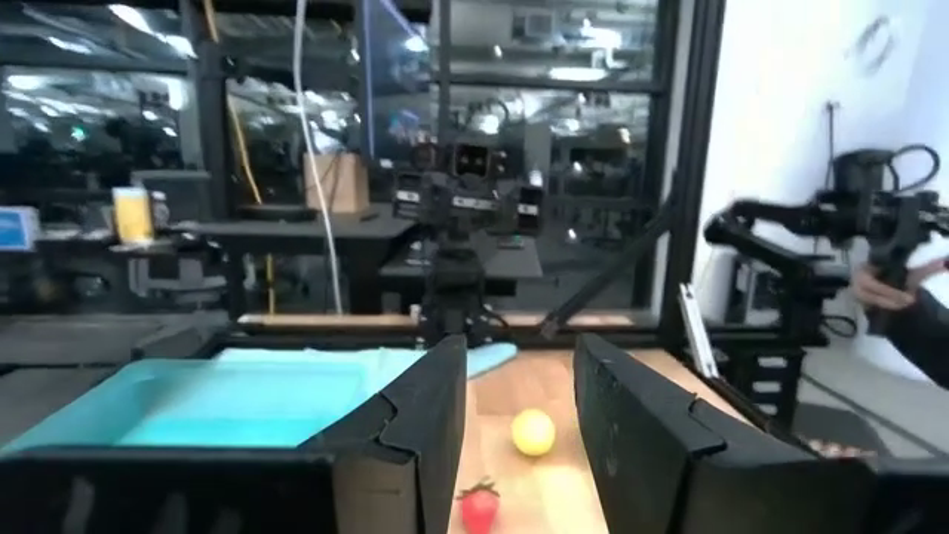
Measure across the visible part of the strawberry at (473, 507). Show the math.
True span ≈ 3.0 cm
Edge pixels: (460, 507), (497, 507)
Apparent span = 497 − 460 = 37 px
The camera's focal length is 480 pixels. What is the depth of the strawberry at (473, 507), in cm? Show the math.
Depth = focal length × true span ÷ apparent span = 480 × 3.0 ÷ 37 = 38.9 cm
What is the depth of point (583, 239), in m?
3.67
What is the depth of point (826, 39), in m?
2.61
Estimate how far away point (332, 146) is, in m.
1.23
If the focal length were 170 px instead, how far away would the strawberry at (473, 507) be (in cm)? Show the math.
Depth = focal length × true span ÷ apparent span = 170 × 3.0 ÷ 37 = 13.8 cm
